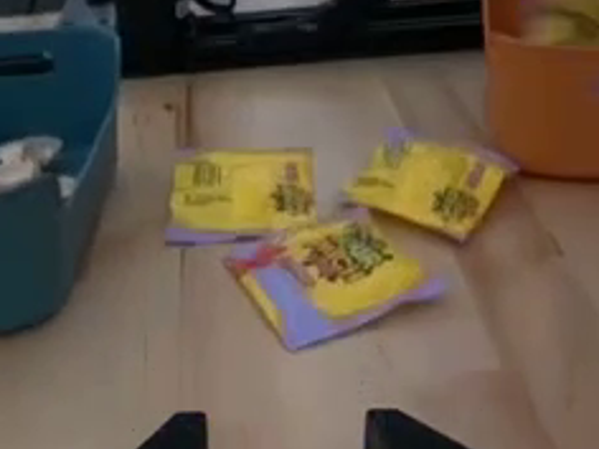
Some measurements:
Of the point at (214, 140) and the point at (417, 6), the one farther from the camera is the point at (417, 6).
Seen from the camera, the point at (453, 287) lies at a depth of 39 centimeters.
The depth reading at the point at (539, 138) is 45 centimeters.
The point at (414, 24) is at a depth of 64 centimeters.
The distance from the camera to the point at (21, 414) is 32 centimeters.
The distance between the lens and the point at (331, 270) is 39 centimeters.
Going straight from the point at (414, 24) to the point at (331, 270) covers 31 centimeters.
